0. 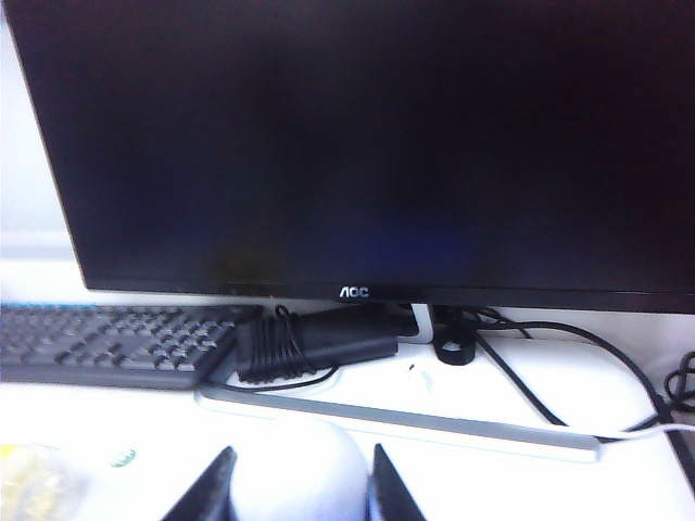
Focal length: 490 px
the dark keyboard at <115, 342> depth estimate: 48.8 cm
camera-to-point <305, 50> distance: 33.2 cm
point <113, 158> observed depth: 40.8 cm
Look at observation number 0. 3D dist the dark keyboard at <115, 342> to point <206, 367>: 11.8 cm
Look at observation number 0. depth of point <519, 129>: 31.2 cm
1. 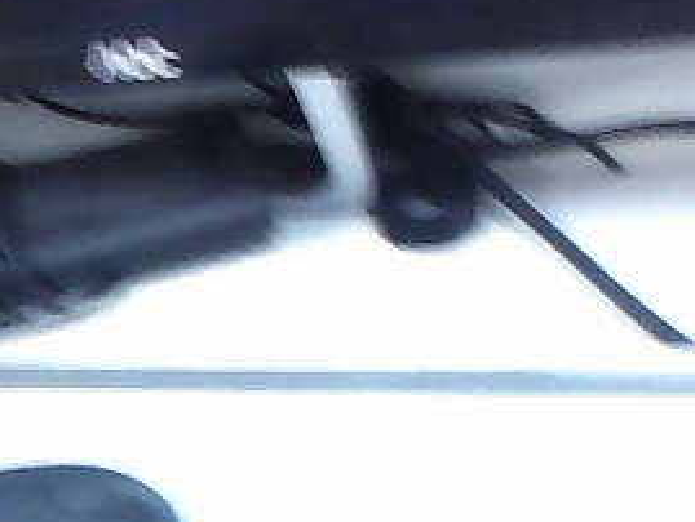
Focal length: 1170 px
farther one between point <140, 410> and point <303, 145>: Point <303, 145>
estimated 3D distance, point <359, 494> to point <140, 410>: 7.6 cm
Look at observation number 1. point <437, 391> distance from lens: 32.4 cm
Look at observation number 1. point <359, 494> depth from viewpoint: 29.5 cm
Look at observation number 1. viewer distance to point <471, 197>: 41.0 cm
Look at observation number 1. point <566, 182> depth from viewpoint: 43.1 cm
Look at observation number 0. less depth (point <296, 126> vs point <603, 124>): Point <603, 124>
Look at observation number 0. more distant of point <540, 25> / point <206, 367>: Point <206, 367>
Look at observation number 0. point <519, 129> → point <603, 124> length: 4.7 cm
